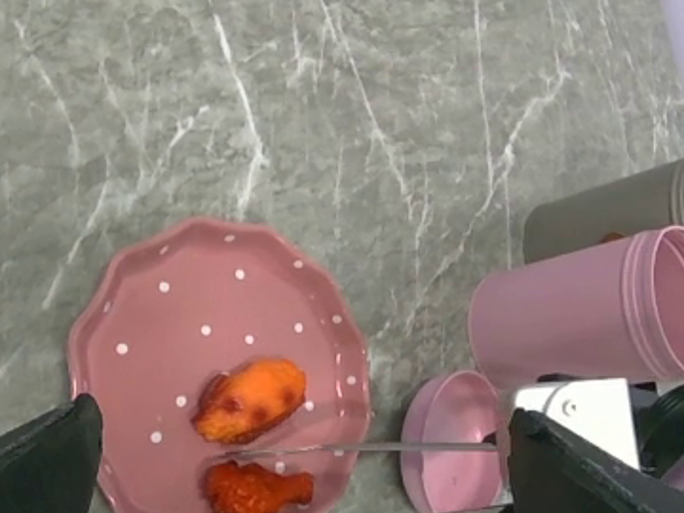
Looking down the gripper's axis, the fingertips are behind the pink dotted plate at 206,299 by 21 centimeters.
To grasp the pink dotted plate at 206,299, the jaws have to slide left.
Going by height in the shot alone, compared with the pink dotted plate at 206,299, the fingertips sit lower.
